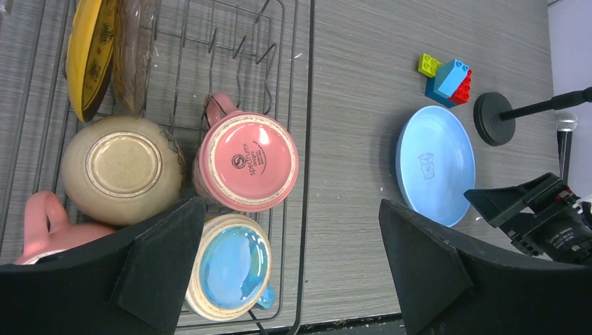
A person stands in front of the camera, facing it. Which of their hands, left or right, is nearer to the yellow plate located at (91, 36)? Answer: right
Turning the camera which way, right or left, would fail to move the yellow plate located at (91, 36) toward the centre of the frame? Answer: right
